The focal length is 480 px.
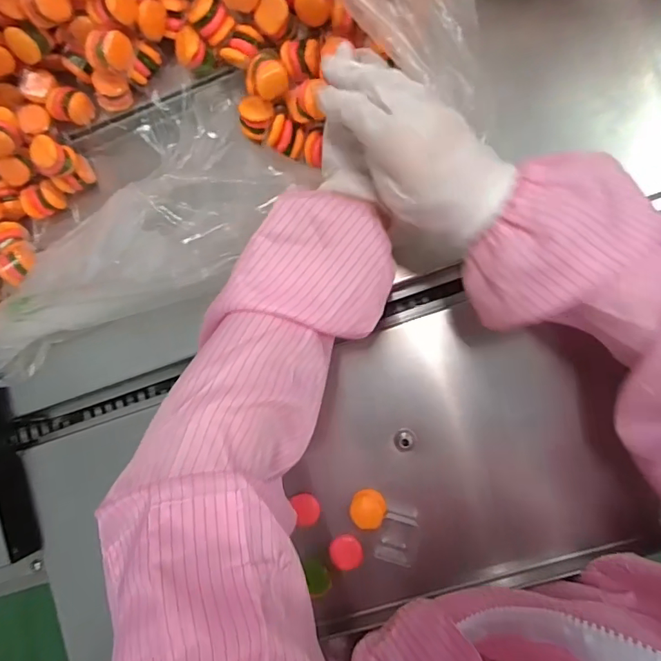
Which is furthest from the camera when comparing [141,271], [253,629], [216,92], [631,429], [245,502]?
[216,92]

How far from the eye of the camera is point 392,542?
1.349 feet

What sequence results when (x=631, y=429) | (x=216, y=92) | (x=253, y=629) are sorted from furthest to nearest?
1. (x=216, y=92)
2. (x=631, y=429)
3. (x=253, y=629)

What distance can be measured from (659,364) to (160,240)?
0.351 metres

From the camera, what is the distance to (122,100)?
43.9 cm

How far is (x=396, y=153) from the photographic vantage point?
273 millimetres

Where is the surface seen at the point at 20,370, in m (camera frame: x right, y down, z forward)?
(-0.298, 0.039, 0.463)

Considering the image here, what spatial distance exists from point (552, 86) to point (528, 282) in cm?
81.2

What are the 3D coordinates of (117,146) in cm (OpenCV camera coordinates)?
(-21.0, -18.2, 47.5)

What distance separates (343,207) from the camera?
0.308 metres

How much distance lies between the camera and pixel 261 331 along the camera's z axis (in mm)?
292

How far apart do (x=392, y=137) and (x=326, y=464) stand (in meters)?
0.284

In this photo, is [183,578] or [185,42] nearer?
[183,578]

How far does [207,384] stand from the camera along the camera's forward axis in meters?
0.276

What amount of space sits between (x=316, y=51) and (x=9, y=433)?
1.557 ft

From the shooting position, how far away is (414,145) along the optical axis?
0.269 metres

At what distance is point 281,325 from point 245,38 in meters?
0.275

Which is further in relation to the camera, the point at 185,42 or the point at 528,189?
the point at 185,42

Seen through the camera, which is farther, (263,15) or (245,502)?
(263,15)

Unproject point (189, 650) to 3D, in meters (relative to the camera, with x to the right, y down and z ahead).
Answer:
(-0.059, 0.134, 0.201)

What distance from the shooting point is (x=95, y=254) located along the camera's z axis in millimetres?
379

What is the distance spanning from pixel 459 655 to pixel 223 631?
0.133m

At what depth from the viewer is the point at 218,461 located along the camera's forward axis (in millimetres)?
260
